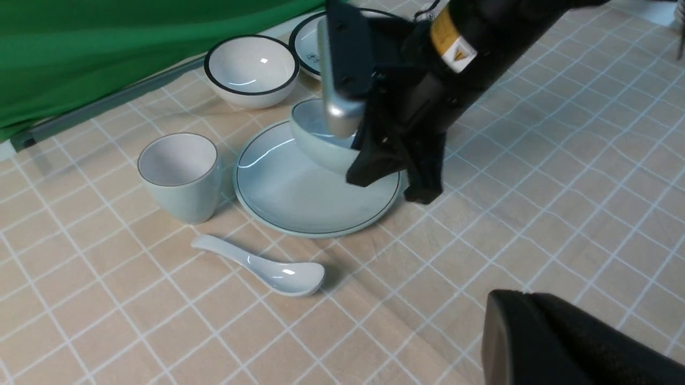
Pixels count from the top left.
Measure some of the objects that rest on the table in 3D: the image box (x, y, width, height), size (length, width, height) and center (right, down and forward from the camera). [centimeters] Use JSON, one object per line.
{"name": "white soup spoon", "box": [191, 235, 133, 62], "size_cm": [13.1, 2.9, 1.9], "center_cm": [-8.2, 6.8, 45.1]}
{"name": "light blue cup", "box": [138, 133, 84, 91], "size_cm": [7.1, 7.1, 7.8], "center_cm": [-15.2, -0.6, 47.5]}

